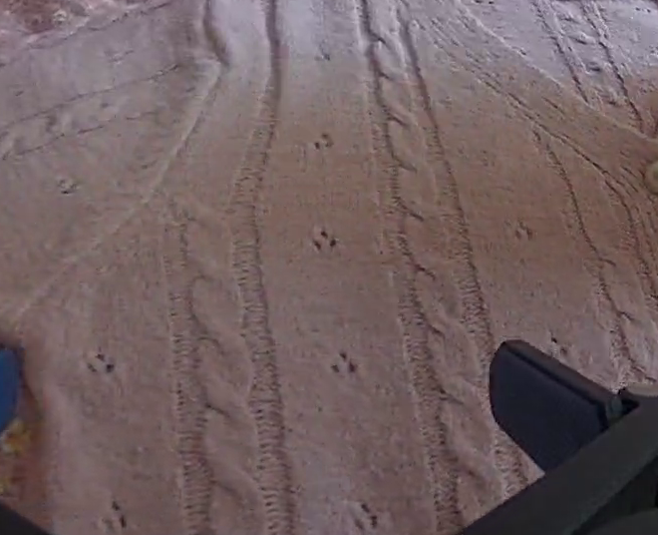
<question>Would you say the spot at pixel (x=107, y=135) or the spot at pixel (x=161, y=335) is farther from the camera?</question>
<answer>The spot at pixel (x=107, y=135)</answer>
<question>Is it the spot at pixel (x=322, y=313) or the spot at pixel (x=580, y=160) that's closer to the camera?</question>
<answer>The spot at pixel (x=322, y=313)</answer>
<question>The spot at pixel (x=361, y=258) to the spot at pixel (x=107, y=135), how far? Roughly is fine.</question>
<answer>Roughly 113 mm</answer>
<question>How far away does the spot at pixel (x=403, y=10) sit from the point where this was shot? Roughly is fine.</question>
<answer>Roughly 347 mm</answer>
